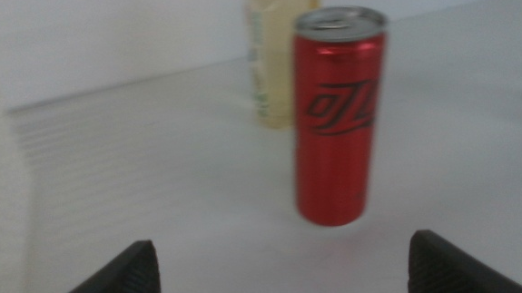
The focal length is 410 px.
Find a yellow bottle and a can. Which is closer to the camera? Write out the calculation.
Yellow bottle: pixel (272, 71), depth ~ 38.9 cm
Can: pixel (339, 115), depth ~ 24.0 cm
Comparison: 24.0 < 38.9
Answer: can
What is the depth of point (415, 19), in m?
0.676
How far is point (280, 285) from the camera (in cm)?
27.3
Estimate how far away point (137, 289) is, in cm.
10.1
